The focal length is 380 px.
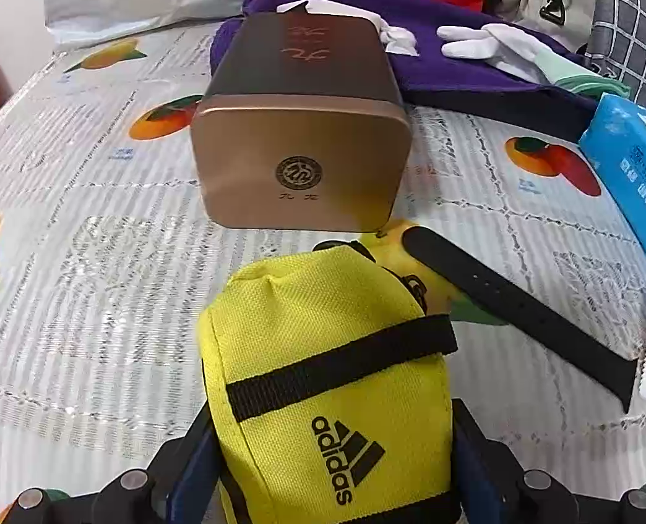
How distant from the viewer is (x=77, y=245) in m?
0.159

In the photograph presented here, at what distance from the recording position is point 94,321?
0.136m

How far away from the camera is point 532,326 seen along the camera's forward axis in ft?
0.488

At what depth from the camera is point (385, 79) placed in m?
0.140

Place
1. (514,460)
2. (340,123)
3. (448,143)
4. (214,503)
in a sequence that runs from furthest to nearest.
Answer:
(448,143) → (340,123) → (214,503) → (514,460)

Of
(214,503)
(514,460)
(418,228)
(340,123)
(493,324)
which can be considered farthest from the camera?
(418,228)

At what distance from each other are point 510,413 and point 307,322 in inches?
3.62

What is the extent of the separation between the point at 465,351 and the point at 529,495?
8.3cm

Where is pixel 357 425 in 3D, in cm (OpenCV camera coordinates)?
(0.8, 3.9, 8.6)

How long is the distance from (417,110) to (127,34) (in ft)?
1.039

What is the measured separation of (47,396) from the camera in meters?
0.115

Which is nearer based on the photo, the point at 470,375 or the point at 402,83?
the point at 470,375

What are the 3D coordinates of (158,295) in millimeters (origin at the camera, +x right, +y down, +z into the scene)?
(-67, 12, 145)

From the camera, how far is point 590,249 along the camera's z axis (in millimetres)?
184

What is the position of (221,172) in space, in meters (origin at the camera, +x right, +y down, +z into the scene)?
(-0.039, -0.035, 0.143)

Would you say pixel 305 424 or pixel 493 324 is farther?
pixel 493 324

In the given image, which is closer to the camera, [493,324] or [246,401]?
[246,401]

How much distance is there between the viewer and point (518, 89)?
21.5cm

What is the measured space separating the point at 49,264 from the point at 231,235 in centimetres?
9.4

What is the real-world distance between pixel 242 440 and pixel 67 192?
0.180 meters

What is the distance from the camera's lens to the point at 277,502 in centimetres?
7.9

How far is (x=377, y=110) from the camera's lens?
12.6 cm

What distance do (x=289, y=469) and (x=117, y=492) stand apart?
4.2cm
